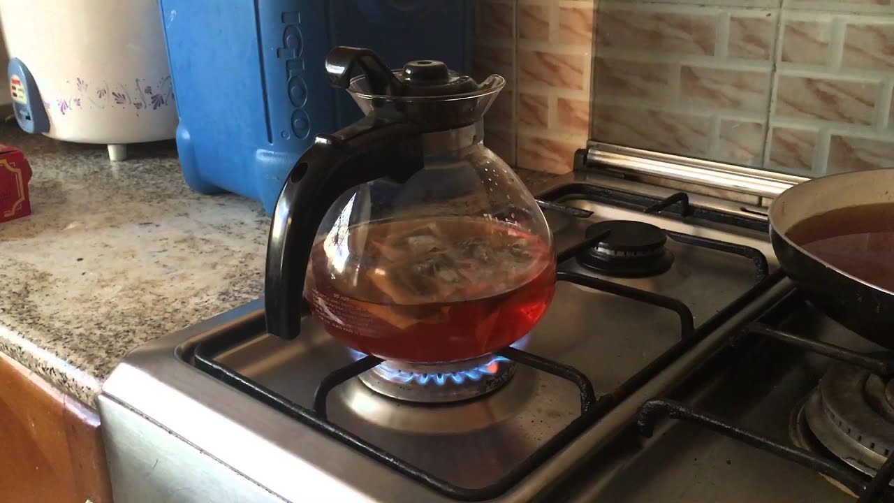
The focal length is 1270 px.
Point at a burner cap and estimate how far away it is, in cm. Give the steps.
Location: (440, 379)
Opposite edges: (363, 383), (513, 372)
Apparent size = sqrt((513 - 363)^2 + (383 - 372)^2) = 150 px
Actual size ≈ 9.7 cm
Depth = focal length * actual size / apparent size = 1270 * 9.7 / 150 = 82.1 cm
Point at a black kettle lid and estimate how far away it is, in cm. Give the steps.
Location: (412, 89)
Opposite edges: (326, 70), (489, 105)
Apparent size = sqrt((489 - 326)^2 + (105 - 70)^2) = 167 px
Actual size ≈ 10.1 cm
Depth = focal length * actual size / apparent size = 1270 * 10.1 / 167 = 76.8 cm
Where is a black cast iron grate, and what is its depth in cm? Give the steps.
Location: (525, 359)
Opposite edges: (302, 422), (766, 265)
Apparent size = sqrt((766 - 302)^2 + (422 - 265)^2) = 490 px
Actual size ≈ 30.6 cm
Depth = focal length * actual size / apparent size = 1270 * 30.6 / 490 = 79.3 cm
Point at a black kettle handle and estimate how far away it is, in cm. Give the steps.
Location: (318, 198)
Opposite edges: (267, 330), (380, 123)
Apparent size = sqrt((380 - 267)^2 + (330 - 123)^2) = 236 px
Actual size ≈ 13.7 cm
Depth = focal length * actual size / apparent size = 1270 * 13.7 / 236 = 73.7 cm
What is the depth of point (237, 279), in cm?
99.5
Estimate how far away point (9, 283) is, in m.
0.988
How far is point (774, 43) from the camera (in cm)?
107.5
